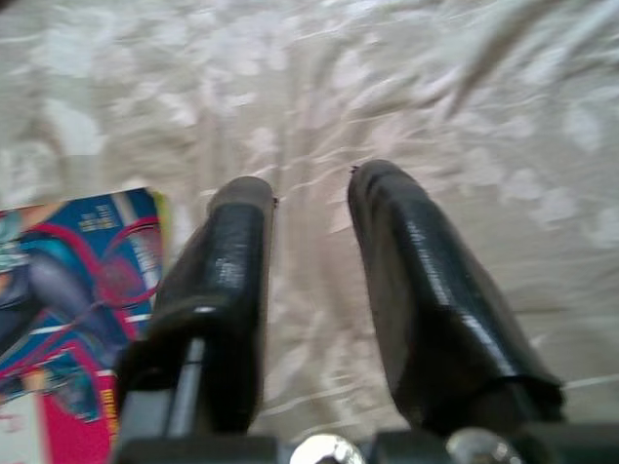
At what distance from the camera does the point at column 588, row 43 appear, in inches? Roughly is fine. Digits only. 9
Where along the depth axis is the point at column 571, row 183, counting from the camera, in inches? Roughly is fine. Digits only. 8
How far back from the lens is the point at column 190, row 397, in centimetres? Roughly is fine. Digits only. 6
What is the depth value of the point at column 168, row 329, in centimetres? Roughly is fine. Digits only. 7
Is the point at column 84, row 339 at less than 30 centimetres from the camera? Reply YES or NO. YES
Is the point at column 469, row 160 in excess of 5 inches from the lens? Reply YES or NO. YES
